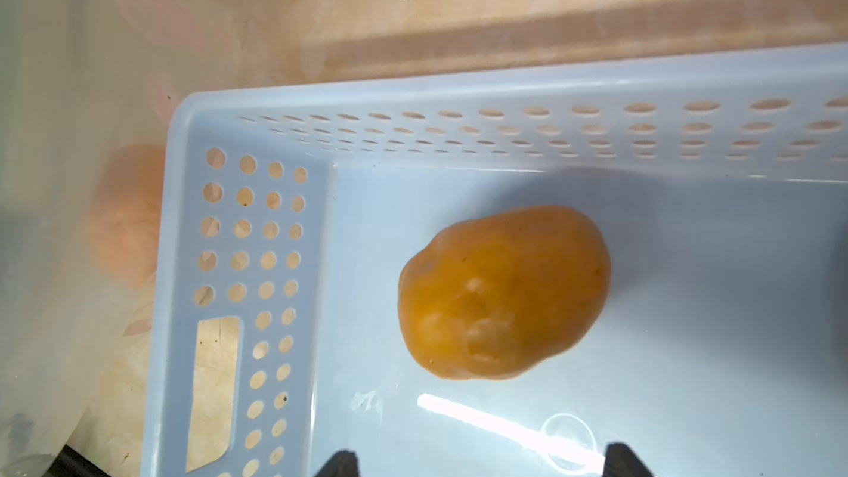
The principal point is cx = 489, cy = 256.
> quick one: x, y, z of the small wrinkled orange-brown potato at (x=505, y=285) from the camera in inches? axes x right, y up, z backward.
(0.3, -0.5, -5.3)
